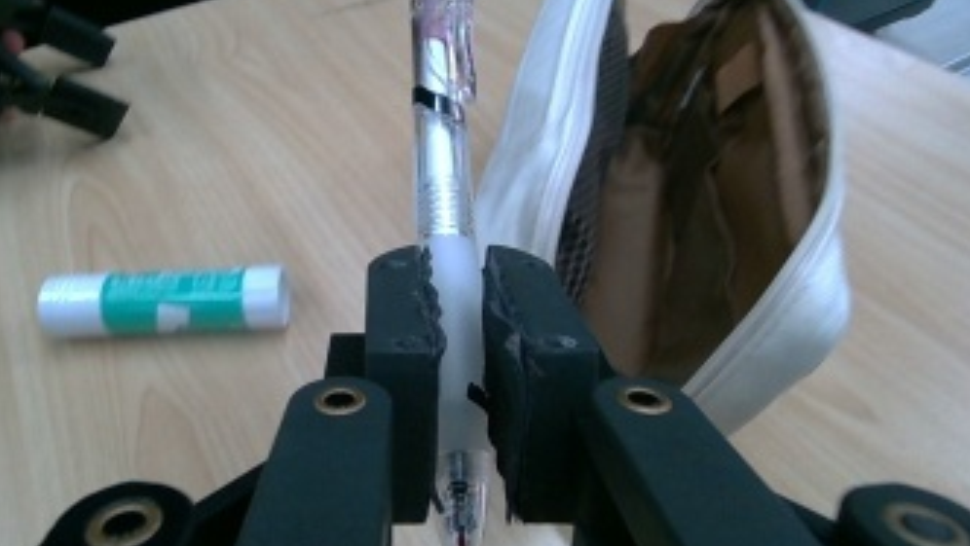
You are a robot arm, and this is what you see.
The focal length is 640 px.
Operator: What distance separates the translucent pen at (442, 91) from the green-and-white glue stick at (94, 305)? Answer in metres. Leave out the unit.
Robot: 0.180
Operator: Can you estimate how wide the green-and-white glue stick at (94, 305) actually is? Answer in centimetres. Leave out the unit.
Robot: 2.3
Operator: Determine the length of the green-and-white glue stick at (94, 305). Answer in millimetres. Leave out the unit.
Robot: 99
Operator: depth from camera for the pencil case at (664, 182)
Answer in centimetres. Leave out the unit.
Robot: 27.4
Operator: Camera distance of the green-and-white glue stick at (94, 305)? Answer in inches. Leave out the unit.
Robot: 9.8
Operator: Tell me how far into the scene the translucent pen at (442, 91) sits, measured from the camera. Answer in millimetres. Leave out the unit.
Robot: 135
